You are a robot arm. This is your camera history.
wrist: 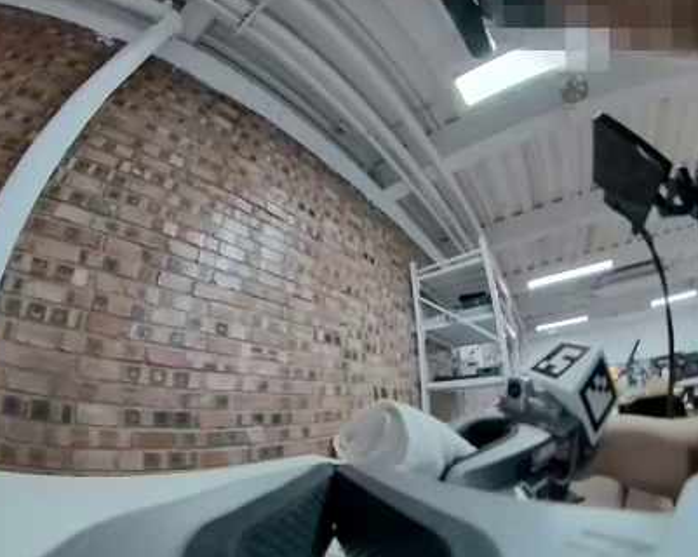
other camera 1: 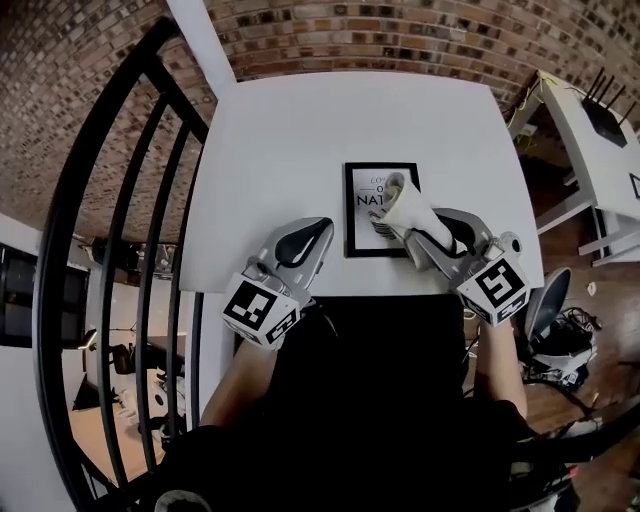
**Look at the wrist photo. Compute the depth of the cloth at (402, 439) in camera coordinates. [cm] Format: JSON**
{"estimate_cm": 16}

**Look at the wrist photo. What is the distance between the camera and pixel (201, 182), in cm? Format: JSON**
{"estimate_cm": 93}

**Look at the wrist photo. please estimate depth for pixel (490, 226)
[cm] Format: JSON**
{"estimate_cm": 329}

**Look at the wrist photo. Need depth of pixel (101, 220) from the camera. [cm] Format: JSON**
{"estimate_cm": 60}

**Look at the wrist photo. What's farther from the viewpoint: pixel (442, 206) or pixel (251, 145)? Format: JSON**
{"estimate": "pixel (442, 206)"}

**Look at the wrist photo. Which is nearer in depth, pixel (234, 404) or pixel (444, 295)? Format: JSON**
{"estimate": "pixel (234, 404)"}

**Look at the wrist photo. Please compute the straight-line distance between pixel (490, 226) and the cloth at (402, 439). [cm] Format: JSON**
{"estimate_cm": 368}

